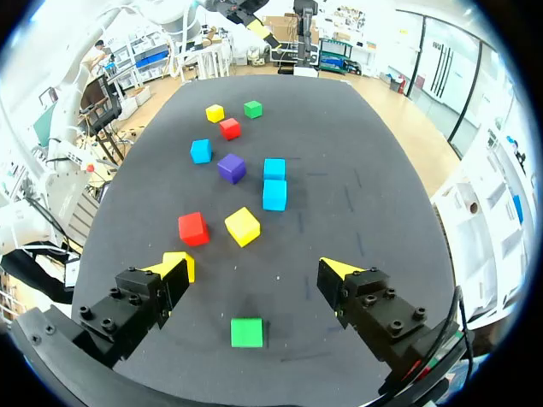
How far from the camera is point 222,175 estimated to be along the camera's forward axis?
0.277 metres

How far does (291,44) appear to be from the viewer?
2.462m

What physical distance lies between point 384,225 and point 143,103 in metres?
3.539

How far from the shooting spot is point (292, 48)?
8.285ft

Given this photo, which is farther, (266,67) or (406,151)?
(266,67)

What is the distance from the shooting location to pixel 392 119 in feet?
6.503

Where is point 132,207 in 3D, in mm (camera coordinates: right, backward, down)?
(-240, -245, 9)

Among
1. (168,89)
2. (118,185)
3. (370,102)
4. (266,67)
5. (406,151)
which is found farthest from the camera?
(266,67)

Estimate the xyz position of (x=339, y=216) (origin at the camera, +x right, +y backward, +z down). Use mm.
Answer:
(99, -250, 20)

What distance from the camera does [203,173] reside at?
28.8cm

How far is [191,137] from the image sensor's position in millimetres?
345

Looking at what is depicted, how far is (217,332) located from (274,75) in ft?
2.488

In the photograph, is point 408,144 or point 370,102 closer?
point 408,144

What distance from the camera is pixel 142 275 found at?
62mm

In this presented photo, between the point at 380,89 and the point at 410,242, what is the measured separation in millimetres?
4040

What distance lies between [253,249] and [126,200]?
0.817 ft

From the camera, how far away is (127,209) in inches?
9.56

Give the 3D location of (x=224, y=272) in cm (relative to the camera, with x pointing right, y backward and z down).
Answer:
(-5.6, -20.3, 8.4)

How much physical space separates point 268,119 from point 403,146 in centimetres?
205.1

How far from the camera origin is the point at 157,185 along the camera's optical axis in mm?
272

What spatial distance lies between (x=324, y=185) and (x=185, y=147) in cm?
27.8

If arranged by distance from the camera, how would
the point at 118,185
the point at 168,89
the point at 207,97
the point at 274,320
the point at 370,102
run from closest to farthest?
the point at 274,320 < the point at 118,185 < the point at 207,97 < the point at 370,102 < the point at 168,89

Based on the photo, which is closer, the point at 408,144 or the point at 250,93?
the point at 250,93
